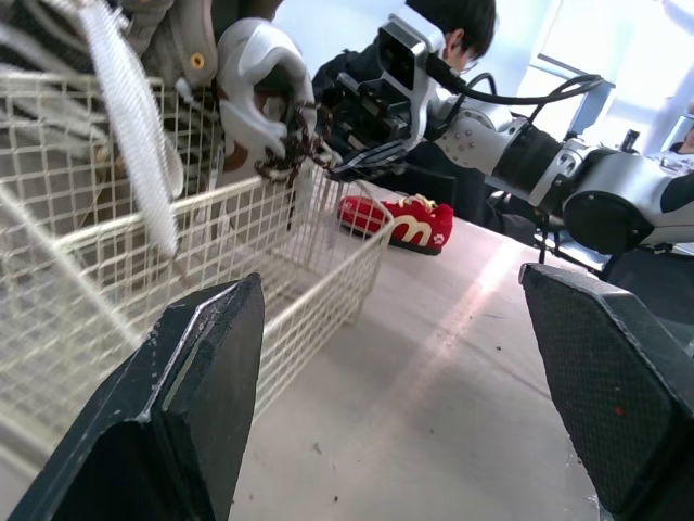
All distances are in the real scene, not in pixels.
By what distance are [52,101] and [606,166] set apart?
0.369 m

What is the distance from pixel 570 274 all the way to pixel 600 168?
0.982 feet

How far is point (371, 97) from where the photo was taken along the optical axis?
33.9 cm

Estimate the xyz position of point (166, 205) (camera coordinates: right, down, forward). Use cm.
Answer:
(-8.6, -2.6, 19.9)

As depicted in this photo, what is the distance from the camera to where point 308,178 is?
306 millimetres

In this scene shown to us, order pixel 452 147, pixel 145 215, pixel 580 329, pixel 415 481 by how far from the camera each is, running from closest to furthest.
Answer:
pixel 580 329 → pixel 145 215 → pixel 415 481 → pixel 452 147

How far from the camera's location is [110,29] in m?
0.185

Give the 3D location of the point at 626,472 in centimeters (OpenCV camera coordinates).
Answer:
(4.2, 3.2, 6.5)

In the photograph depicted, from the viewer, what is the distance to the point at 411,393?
1.100 feet

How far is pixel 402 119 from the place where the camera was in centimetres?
33.4

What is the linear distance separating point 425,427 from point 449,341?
0.403 feet

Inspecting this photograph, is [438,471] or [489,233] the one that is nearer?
[438,471]

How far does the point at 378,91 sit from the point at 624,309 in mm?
303

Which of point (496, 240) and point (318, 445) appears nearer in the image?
point (318, 445)

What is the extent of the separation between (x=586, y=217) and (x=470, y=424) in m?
0.187

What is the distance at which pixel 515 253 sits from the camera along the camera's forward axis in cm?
67.4

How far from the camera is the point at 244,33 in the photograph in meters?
0.259

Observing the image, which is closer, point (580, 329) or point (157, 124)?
point (580, 329)

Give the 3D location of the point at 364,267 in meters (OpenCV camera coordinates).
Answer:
(0.013, 0.006, 0.372)

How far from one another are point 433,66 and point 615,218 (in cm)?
18.1

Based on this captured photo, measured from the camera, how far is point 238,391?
77mm

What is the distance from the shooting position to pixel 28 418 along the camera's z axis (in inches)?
8.81

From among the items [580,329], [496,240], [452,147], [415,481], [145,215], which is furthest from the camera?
[496,240]
